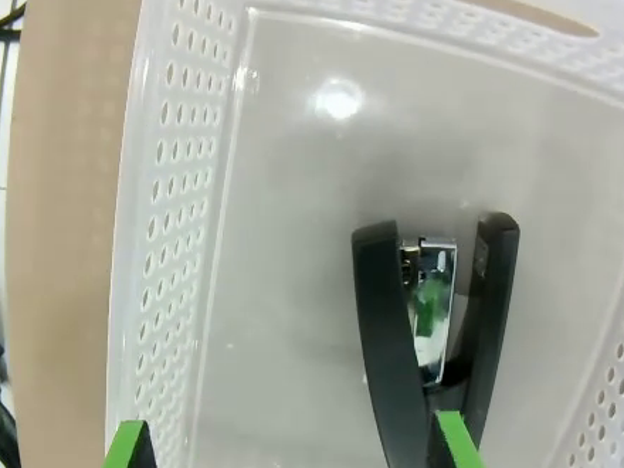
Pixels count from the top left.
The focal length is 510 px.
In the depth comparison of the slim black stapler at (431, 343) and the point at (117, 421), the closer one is the point at (117, 421).
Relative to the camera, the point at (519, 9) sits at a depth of 19 cm.
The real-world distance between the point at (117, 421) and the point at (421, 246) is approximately 13 cm.
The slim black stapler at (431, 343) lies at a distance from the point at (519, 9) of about 14 cm.
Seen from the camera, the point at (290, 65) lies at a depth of 20 cm.
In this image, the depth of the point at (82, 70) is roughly 21 cm.
